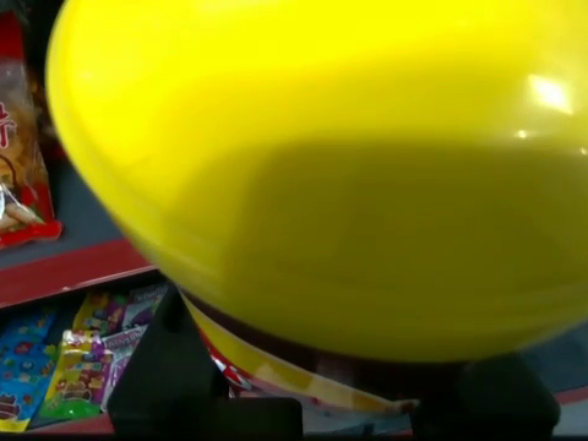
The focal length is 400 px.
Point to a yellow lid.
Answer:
(377, 172)

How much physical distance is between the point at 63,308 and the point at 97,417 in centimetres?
26.3

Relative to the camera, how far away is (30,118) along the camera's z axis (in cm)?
42.5

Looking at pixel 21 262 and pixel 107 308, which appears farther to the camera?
pixel 107 308

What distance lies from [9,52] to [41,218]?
0.20 metres

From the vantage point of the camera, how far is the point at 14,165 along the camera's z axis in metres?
0.39

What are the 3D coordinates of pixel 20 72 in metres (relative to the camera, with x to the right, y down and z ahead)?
(-0.304, -0.164, 0.431)

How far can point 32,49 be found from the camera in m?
0.47

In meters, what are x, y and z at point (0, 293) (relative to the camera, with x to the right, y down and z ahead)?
(-0.282, 0.070, 0.370)

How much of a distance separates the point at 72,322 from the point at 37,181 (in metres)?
0.48

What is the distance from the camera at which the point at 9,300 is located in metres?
0.37

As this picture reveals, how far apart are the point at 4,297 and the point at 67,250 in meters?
0.08

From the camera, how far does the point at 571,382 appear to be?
966 mm

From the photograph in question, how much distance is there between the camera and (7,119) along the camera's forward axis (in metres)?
0.40

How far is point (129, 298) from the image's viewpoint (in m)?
0.81

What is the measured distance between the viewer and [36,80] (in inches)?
18.62
